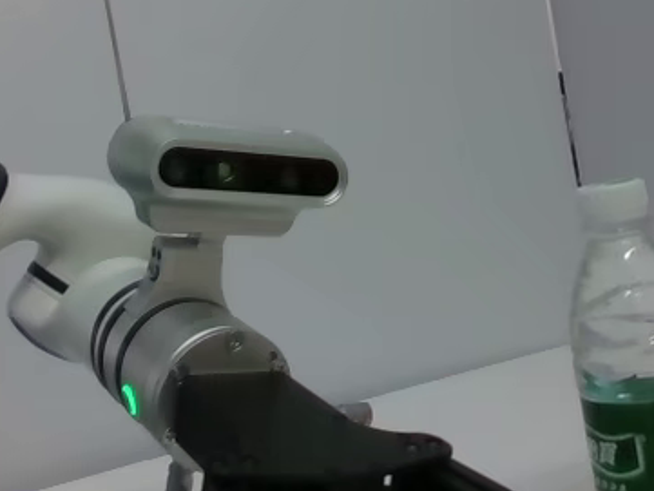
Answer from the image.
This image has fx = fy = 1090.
The spot at pixel (221, 426) and the spot at pixel (605, 263): which one is nearer to the camera?
A. the spot at pixel (605, 263)
B. the spot at pixel (221, 426)
-> B
what depth is the spot at pixel (240, 149) at
A. 27 cm
B. 82 cm
C. 47 cm
-> C
Where along the depth axis is the spot at pixel (613, 203), counting from the camera?
A. 89 cm
B. 16 cm
C. 28 cm
D. 50 cm
-> D
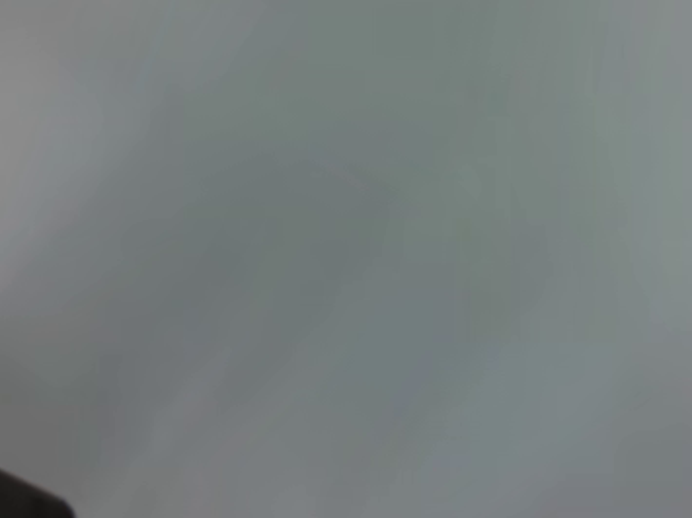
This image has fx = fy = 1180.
what depth is the spot at pixel (457, 199) at
A. 21 cm
B. 12 cm
-> A
Where along the depth axis is the spot at pixel (125, 485), counting from the camera?
A. 22 cm
B. 35 cm
-> A
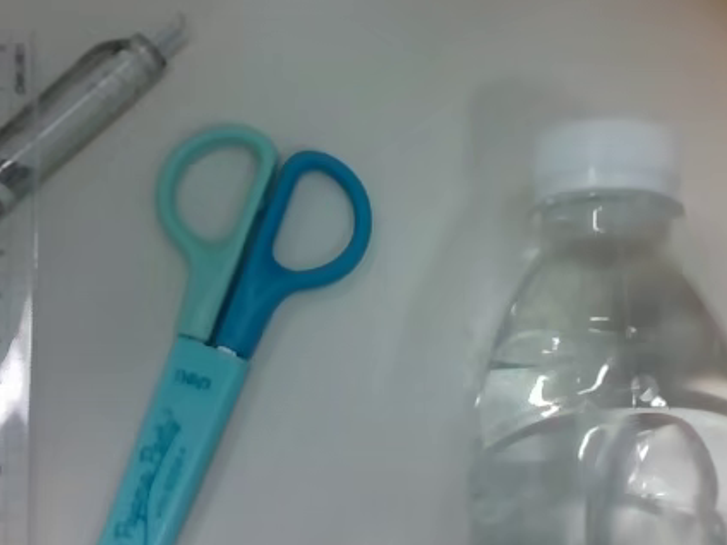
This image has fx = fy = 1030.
what depth is the spot at pixel (155, 357) at
A. 84 cm
B. 155 cm
C. 45 cm
D. 24 cm
-> D
Where along the depth axis is the spot at pixel (654, 444), counting from the camera?
A. 46 cm
B. 69 cm
C. 30 cm
D. 20 cm
-> D
